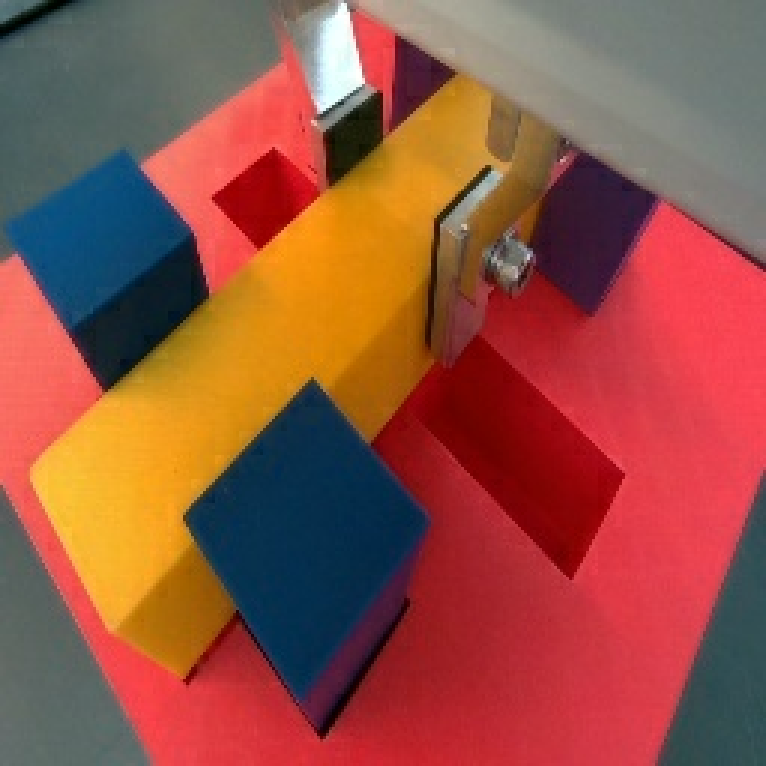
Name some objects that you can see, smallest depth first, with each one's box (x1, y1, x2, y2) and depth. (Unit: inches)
1. blue block: [186, 383, 428, 733], 3.1 in
2. blue block: [6, 153, 209, 389], 4.0 in
3. purple block: [530, 153, 658, 314], 6.0 in
4. red board with slots: [0, 69, 766, 766], 6.3 in
5. purple block: [392, 39, 455, 129], 6.8 in

